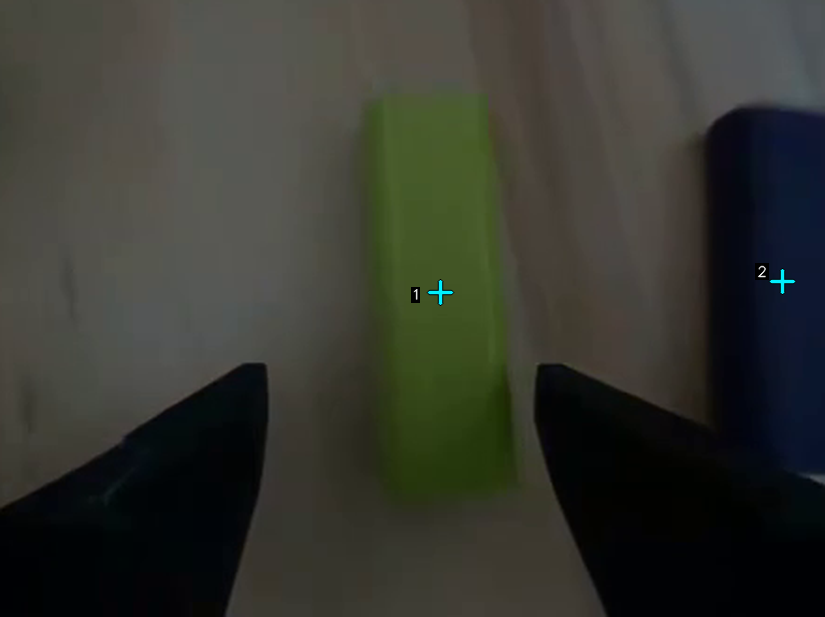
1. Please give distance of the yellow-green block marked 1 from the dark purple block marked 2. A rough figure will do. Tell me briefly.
Approximately 7 centimetres.
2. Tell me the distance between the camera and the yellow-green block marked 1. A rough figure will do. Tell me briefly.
The camera is 11 centimetres from the yellow-green block marked 1.
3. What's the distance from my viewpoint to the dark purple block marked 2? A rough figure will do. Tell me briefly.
Maybe 12 centimetres.
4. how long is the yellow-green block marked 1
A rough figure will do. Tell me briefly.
Estimated 7 centimetres.
